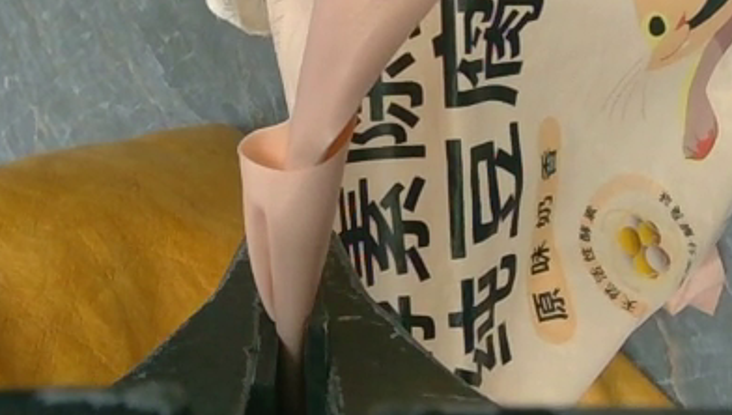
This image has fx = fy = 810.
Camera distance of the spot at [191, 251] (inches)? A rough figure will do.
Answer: 10
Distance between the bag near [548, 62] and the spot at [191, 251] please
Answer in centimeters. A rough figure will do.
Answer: 12
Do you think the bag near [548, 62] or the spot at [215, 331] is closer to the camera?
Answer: spot at [215, 331]
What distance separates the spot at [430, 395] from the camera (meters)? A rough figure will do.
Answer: 0.08
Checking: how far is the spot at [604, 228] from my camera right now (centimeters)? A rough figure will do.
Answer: 22
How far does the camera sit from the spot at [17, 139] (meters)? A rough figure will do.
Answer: 0.61
